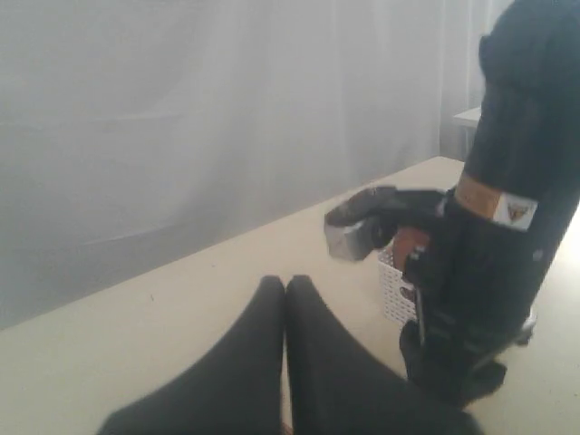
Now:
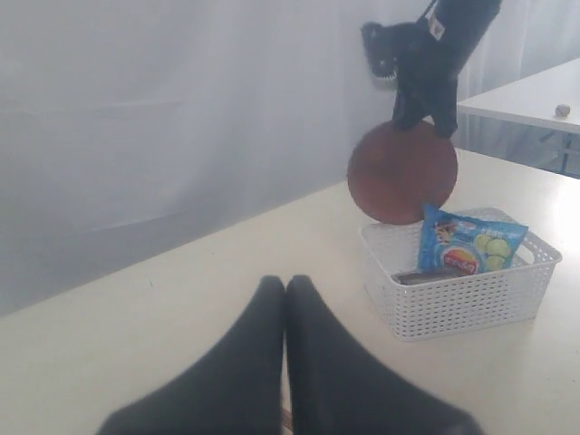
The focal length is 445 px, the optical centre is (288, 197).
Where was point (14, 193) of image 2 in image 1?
[16, 205]
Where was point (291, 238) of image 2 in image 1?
[291, 250]
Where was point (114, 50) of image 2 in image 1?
[117, 64]
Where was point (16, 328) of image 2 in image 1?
[17, 341]
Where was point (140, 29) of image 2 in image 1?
[142, 43]
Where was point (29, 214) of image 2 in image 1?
[31, 226]
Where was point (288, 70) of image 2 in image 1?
[289, 83]
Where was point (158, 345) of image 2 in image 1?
[158, 358]
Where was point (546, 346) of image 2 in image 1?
[547, 359]
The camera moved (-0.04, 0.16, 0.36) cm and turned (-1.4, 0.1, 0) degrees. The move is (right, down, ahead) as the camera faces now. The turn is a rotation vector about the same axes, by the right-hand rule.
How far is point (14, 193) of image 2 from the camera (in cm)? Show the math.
In image 1: (16, 205)
Lens distortion: small
Without the rotation = (16, 205) rotated by (1.4, -0.1, 0) degrees = (15, 194)
Parallax in x = 15 − 14 = 1 px, too small to triangulate
Estimated depth ≈ 85.8 cm
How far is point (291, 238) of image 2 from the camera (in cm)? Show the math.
In image 1: (291, 250)
Lens distortion: small
Without the rotation = (291, 250) rotated by (1.4, -0.1, 0) degrees = (290, 239)
Parallax in x = 290 − 291 = -1 px, too small to triangulate
Estimated depth ≈ 74.3 cm
